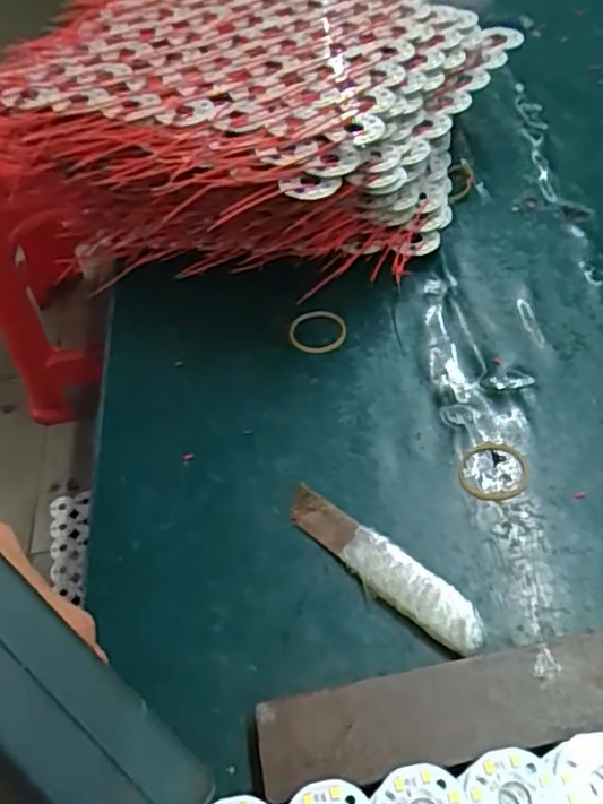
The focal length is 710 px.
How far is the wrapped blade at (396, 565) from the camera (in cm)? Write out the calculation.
Endpoints: (293, 498), (483, 642)
Physical size ~ 10.3 cm
Size in pixels = sqrt((483 - 293)**2 + (642 - 498)**2) = 238 px
Depth = focal length * physical size / size in pixels = 710 * 10.3 / 238 = 30.7 cm
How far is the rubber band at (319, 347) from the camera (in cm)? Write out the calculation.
Endpoints: (287, 332), (347, 332)
Physical size ~ 3.3 cm
Size in pixels = 347 - 287 = 60 px
Depth = focal length * physical size / size in pixels = 710 * 3.3 / 60 = 39.0 cm
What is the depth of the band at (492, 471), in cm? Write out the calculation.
Endpoints: (457, 471), (528, 471)
Physical size ~ 3.4 cm
Size in pixels = 528 - 457 = 71 px
Depth = focal length * physical size / size in pixels = 710 * 3.4 / 71 = 34.0 cm
